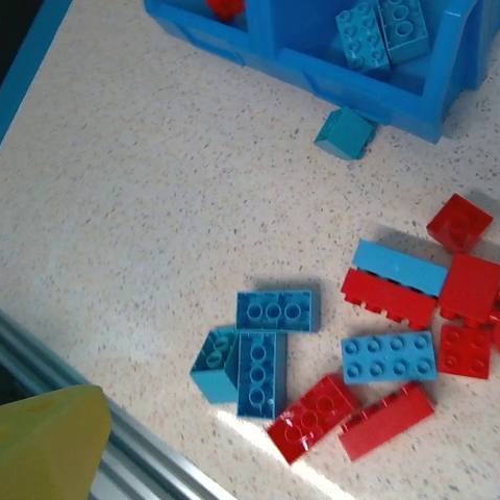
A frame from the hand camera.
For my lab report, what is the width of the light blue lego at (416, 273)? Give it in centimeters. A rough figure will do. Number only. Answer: 2
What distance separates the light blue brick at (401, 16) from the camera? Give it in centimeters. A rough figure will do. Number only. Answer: 34
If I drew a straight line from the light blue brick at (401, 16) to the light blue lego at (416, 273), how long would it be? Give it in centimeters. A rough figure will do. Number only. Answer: 22
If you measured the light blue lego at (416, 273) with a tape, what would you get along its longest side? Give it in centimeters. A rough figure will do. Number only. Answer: 6
